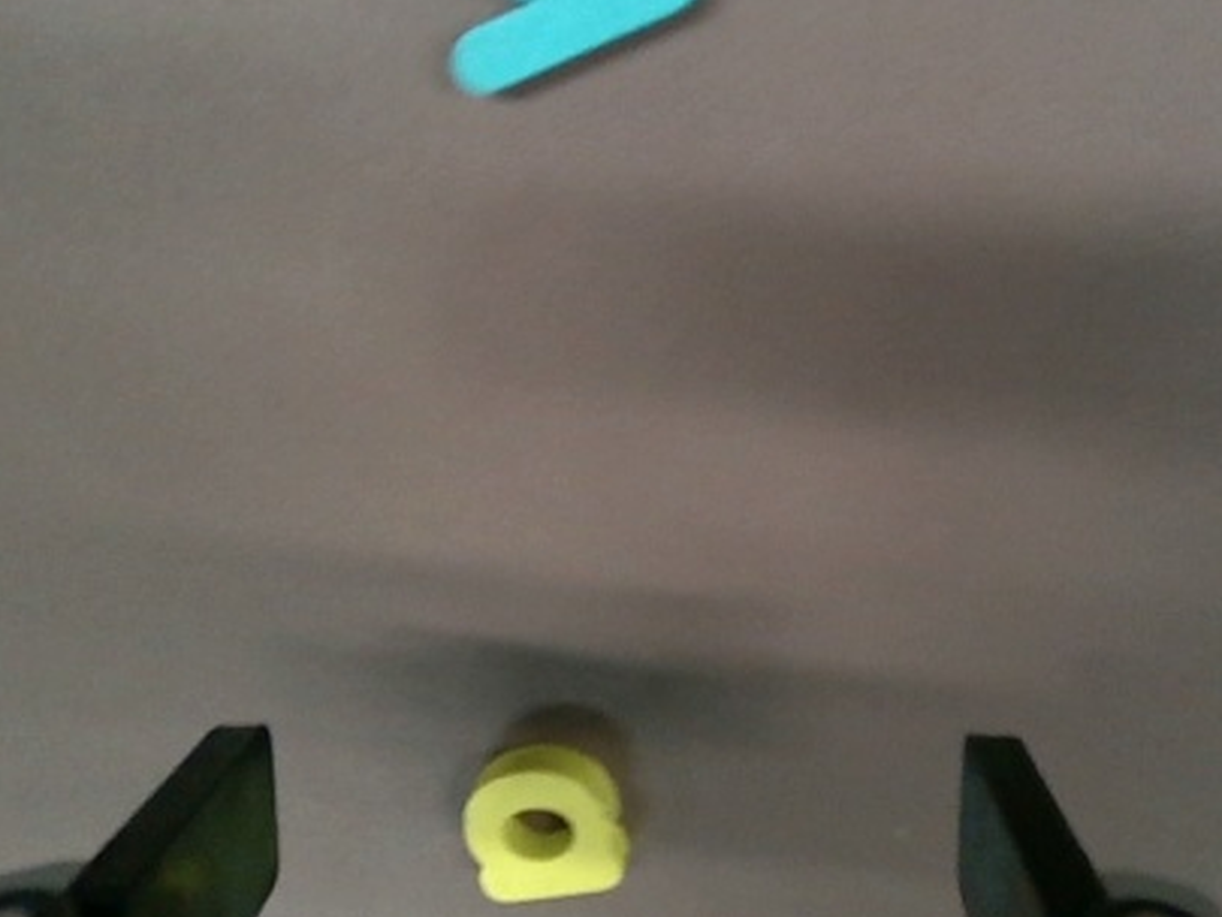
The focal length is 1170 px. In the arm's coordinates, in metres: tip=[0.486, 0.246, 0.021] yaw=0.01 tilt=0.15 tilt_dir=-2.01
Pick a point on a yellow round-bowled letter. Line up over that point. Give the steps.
Yellow round-bowled letter: at (547, 821)
Going straight down, the gripper lands at: (646, 667)
Gap right in the image ≈ -0.017 m
Gap up in the image ≈ -0.030 m
Image right, in the arm's axes = (cos(yaw), sin(yaw)) = (cos(0.01), sin(0.01)) = (1.000, 0.010)
Image up, in the arm's axes = (-sin(yaw), cos(yaw)) = (-0.010, 1.000)
Move = gap right × image right + gap up × image up = -0.017 × (1.000, 0.010) + (-0.030) × (-0.010, 1.000) = (-0.017, -0.030) m
New position = tip + move = (0.486, 0.246) + (-0.017, -0.030) = (0.469, 0.216) m
Length of the move = √((-0.017)² + (-0.030)²) = 0.034 m
Lined up to begin with (within 0.02 m)? 0.034 ≥ 0.02, so no
